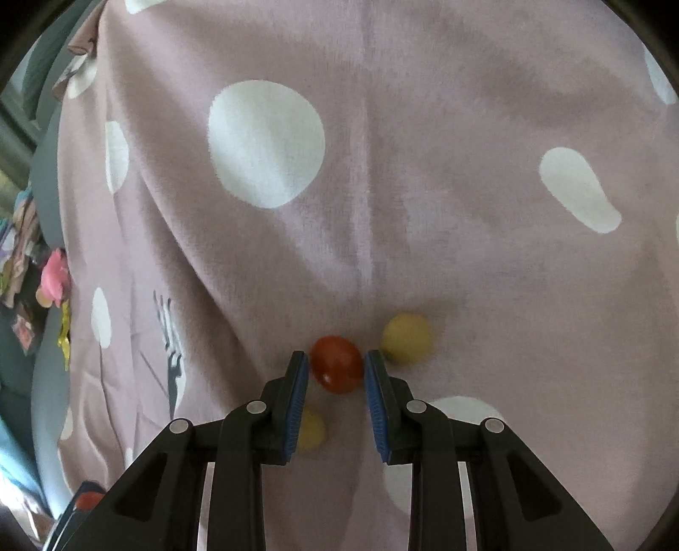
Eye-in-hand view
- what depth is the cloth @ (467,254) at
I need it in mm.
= 118
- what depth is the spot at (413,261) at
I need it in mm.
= 123
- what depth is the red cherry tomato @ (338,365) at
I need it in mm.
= 107
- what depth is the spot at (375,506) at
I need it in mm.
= 95
